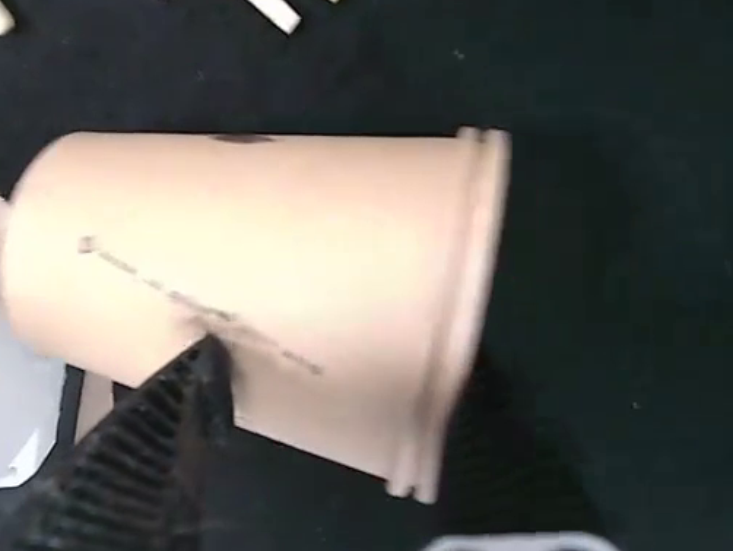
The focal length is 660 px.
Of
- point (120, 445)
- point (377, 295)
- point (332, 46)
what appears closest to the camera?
point (120, 445)

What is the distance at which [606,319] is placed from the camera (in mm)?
175

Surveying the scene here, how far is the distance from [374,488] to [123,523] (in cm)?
13.2

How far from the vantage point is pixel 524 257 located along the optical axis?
0.168 metres

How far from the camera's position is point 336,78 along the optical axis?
148mm

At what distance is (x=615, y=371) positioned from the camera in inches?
7.19

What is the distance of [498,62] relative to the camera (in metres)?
0.144

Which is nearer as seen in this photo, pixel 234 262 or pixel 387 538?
pixel 234 262

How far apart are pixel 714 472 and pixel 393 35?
15.2cm

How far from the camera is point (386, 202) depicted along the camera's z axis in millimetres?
121

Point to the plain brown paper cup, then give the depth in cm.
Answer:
(254, 262), 12.6 cm

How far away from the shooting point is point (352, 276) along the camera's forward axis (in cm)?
12.0

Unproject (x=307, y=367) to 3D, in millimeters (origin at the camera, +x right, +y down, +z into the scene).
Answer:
(-11, 18, 126)

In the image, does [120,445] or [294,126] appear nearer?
[120,445]

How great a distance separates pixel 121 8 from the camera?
0.467 ft

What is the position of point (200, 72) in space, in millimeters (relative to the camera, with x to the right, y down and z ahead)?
(-38, -46, 149)

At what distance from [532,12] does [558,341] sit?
0.274 ft

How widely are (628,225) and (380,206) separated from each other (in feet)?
0.235
